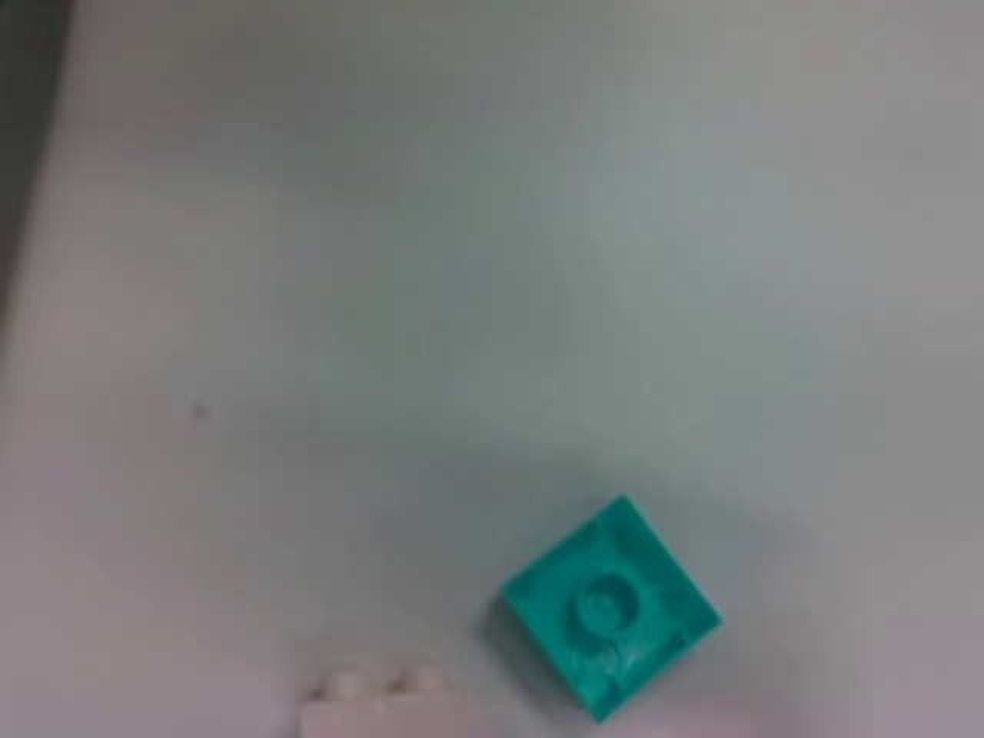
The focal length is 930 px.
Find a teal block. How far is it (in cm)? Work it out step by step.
Pixel: (606, 603)
Opposite edges: (561, 543), (659, 671)
Span in the image = √((659 - 561)² + (671 - 543)²) = 161 px
Physical span ≈ 3.1 cm
Distance = focal length × physical span / span in the image = 930 × 3.1 / 161 = 17.9 cm
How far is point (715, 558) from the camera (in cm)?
19.7
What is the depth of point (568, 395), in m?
0.204
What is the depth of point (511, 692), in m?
0.191
